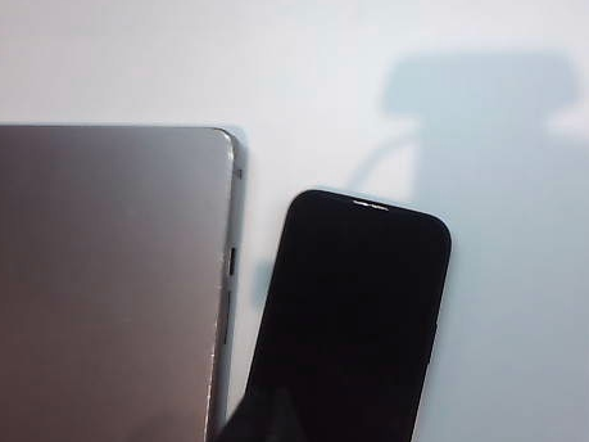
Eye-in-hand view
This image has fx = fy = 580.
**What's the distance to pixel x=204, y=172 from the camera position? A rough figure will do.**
Roughly 0.28 m.

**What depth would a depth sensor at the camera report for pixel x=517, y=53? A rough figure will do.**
Roughly 0.25 m.

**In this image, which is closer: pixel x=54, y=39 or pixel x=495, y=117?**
Pixel x=495, y=117.

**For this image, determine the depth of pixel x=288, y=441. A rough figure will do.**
Roughly 0.09 m.

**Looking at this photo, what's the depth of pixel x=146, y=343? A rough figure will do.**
Roughly 0.29 m.

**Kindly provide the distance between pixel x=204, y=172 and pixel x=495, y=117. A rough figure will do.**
Roughly 0.14 m.

